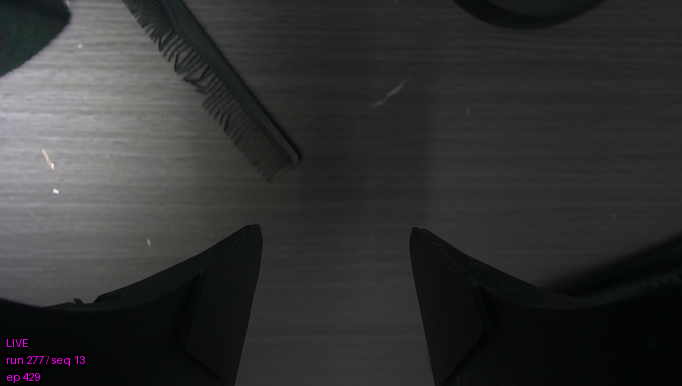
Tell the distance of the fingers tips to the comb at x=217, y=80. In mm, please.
Looks like 100 millimeters.
